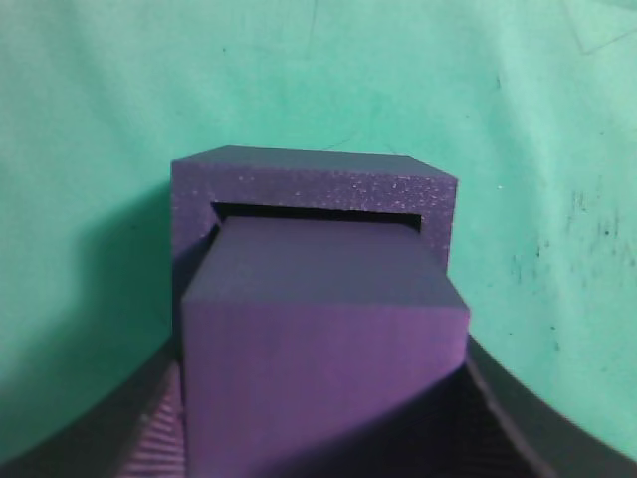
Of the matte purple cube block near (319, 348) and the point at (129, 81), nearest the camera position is the matte purple cube block near (319, 348).
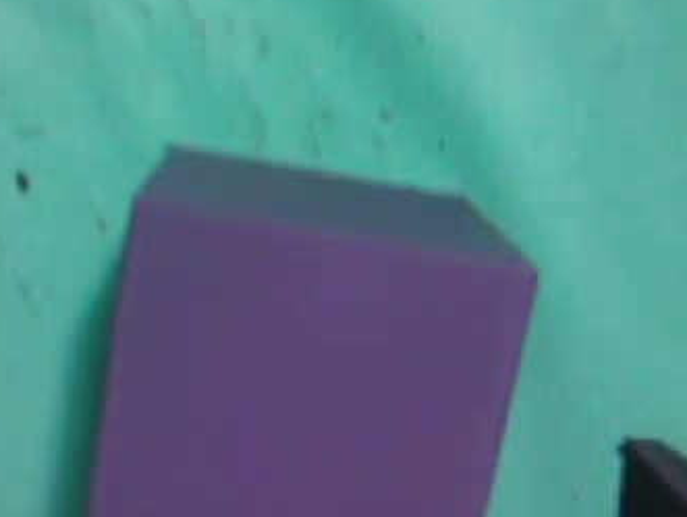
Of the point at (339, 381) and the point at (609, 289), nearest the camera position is the point at (339, 381).
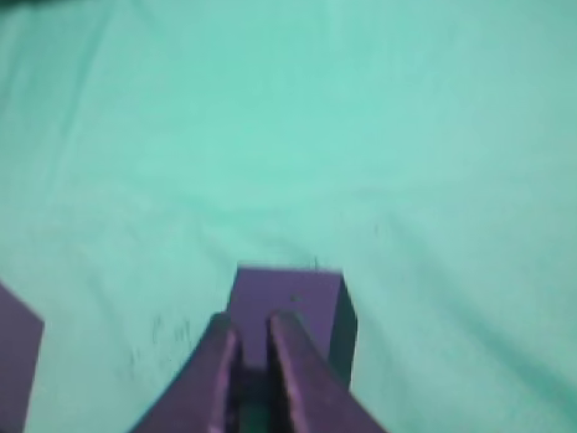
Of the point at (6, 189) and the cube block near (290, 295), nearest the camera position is the cube block near (290, 295).
